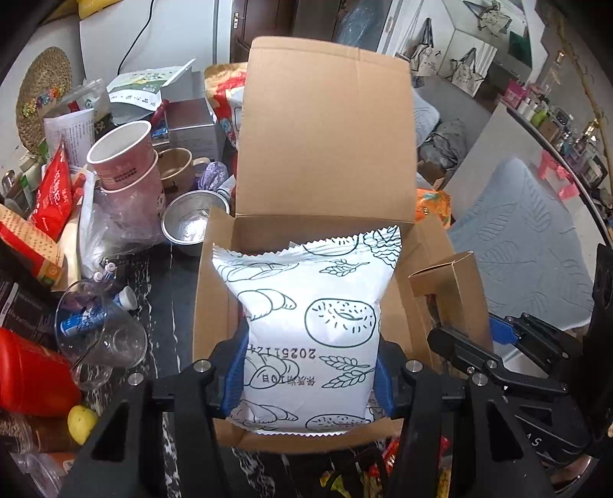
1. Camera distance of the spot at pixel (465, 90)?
Roughly 131.2 centimetres from the viewpoint.
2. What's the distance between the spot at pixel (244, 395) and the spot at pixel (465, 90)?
246.4 centimetres
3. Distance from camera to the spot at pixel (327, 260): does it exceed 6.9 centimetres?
Yes
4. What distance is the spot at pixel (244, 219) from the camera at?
25.5 centimetres or so.
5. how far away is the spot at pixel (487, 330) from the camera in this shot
Maybe 12.6 centimetres.
